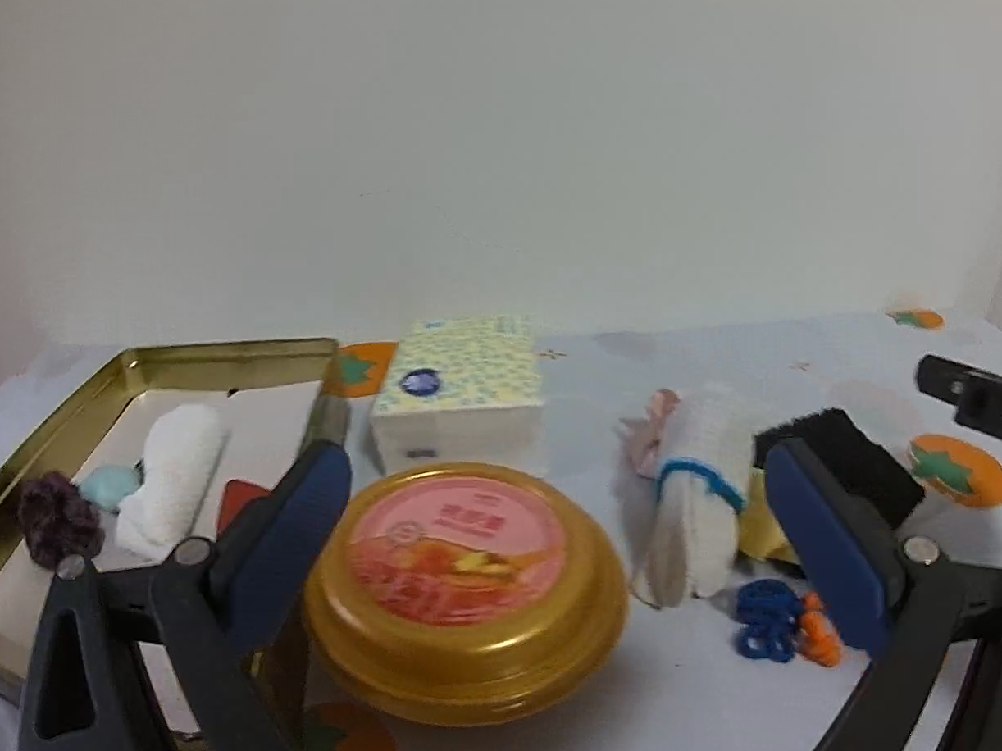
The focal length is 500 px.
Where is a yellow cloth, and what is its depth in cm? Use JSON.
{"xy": [763, 533], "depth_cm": 19.4}
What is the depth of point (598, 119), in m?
0.40
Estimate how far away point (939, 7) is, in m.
0.40
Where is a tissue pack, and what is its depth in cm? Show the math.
Pixel: (464, 389)
Opposite edges: (376, 396), (540, 390)
Size in pixels = sqrt((540 - 376)^2 + (396 - 390)^2) = 164 px
Actual size: about 8.8 cm
Depth = focal length * actual size / size in pixels = 500 * 8.8 / 164 = 26.8 cm
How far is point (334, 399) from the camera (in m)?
0.28
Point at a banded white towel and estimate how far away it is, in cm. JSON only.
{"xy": [702, 496], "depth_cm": 20.2}
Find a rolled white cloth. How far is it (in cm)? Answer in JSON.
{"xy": [177, 471], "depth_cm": 19.3}
